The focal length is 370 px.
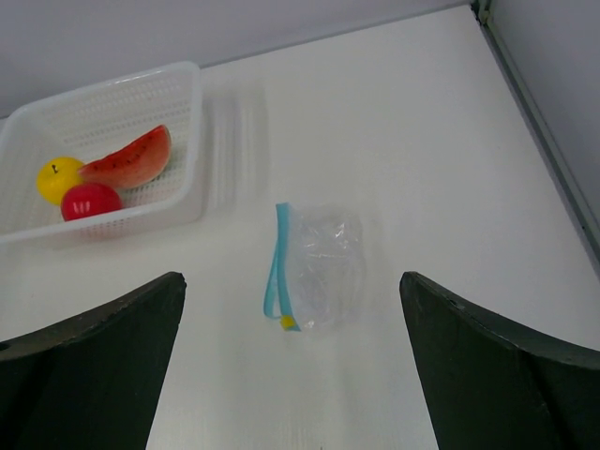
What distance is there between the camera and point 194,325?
1.541ft

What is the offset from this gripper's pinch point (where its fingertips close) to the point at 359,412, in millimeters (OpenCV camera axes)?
(66, 173, 235)

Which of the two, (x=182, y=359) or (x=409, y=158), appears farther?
(x=409, y=158)

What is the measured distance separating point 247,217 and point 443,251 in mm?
268

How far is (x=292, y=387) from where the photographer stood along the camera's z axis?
1.345ft

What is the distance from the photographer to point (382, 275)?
17.54 inches

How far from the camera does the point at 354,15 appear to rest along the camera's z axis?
2.160 feet

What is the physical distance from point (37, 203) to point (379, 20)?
2.220 feet

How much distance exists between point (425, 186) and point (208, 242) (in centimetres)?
30.8

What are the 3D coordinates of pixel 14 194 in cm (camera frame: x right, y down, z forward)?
(-45.1, -5.3, 57.3)

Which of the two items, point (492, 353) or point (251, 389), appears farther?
point (251, 389)

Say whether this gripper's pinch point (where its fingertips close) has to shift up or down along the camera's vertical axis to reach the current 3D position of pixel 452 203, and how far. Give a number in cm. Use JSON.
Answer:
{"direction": "up", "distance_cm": 5.1}

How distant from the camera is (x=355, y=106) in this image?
58.1 cm

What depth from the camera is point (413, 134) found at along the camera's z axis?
0.53 meters

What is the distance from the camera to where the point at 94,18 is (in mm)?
632

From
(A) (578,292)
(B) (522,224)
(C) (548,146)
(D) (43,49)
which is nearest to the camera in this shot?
(A) (578,292)

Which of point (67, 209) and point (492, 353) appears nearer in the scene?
point (492, 353)

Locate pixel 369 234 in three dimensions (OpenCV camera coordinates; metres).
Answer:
(0.090, 0.009, 0.473)

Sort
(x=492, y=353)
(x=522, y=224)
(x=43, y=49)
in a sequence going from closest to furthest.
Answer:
(x=492, y=353)
(x=522, y=224)
(x=43, y=49)

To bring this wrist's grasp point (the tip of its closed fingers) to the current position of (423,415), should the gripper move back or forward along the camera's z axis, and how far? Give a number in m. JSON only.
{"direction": "forward", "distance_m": 0.221}

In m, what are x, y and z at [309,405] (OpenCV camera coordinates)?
(0.011, 0.193, 0.397)

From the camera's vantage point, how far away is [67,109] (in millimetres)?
608

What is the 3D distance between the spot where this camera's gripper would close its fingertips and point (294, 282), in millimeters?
321

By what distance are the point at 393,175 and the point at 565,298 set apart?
0.24m

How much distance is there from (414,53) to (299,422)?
57.7 centimetres

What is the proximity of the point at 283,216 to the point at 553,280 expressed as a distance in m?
0.33

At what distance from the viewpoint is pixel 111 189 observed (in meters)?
0.54
